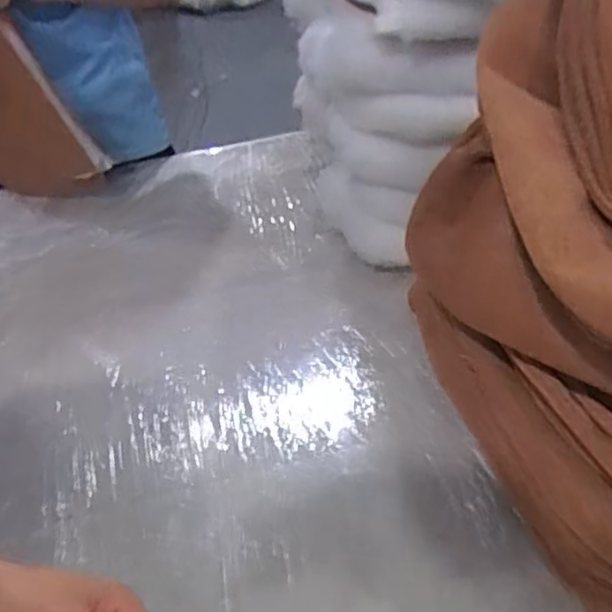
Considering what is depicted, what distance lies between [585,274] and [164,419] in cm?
45.8

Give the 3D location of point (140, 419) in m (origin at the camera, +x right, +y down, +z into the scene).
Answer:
(-0.169, 0.118, 0.671)

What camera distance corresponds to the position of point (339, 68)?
0.781 m

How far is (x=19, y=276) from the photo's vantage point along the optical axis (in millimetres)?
902

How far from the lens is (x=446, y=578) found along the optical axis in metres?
0.491

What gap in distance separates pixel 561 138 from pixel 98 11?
790 mm

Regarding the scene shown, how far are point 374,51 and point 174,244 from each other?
389 mm

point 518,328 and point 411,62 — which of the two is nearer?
point 518,328

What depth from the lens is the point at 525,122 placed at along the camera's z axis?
45.6cm

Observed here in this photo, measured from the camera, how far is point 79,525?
0.578 meters

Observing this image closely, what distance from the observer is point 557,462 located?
1.596ft

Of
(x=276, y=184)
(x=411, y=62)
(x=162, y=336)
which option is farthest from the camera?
(x=276, y=184)

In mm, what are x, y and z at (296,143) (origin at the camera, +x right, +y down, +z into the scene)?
(-14, -276, 1143)

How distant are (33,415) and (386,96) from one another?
507 millimetres

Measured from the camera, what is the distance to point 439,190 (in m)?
0.604

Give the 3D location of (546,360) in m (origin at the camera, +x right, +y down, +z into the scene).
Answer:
(0.170, 0.039, 0.445)

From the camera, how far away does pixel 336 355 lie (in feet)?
2.384

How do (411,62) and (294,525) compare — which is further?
(411,62)

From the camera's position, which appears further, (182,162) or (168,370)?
(182,162)

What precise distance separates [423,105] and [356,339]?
26.5 cm

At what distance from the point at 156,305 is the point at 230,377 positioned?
17.9 cm

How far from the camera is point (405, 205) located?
0.773 metres

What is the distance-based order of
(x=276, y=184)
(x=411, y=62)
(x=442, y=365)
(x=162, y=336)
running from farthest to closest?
(x=276, y=184), (x=162, y=336), (x=411, y=62), (x=442, y=365)
